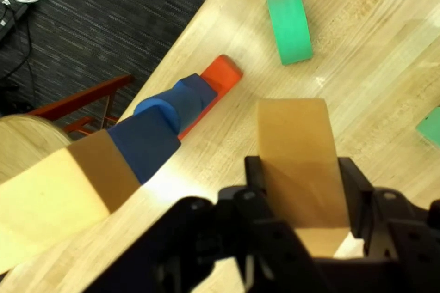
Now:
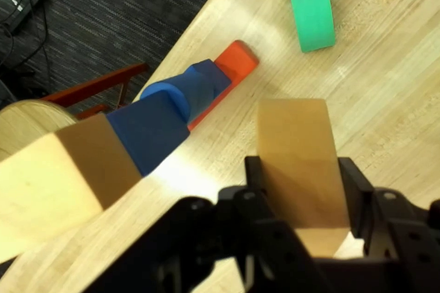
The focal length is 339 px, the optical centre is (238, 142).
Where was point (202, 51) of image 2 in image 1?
[188, 66]
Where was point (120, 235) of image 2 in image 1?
[112, 244]
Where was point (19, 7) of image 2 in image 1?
[2, 22]
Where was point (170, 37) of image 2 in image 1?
[155, 49]
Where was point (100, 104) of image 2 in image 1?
[86, 116]
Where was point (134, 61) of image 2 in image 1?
[120, 73]
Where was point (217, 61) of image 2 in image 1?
[203, 75]
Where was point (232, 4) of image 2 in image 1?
[216, 21]
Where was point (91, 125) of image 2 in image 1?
[95, 139]
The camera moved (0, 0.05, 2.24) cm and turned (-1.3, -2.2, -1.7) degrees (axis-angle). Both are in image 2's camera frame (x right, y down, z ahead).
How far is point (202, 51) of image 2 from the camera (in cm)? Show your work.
In image 1: (188, 66)
Lens distortion: small
Corrected for the turn = (188, 66) rotated by (1.3, 2.2, 1.7) degrees = (203, 57)
Disparity in y = 57 - 51 = 6 px, too small to triangulate
Depth by eye ≈ 41.0 cm
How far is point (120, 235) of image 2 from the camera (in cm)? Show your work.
In image 1: (112, 244)
Lens distortion: small
Corrected for the turn = (112, 244) rotated by (1.3, 2.2, 1.7) degrees = (125, 231)
Disparity in x = 125 - 120 = 5 px, too small to triangulate
Depth by eye ≈ 51.4 cm
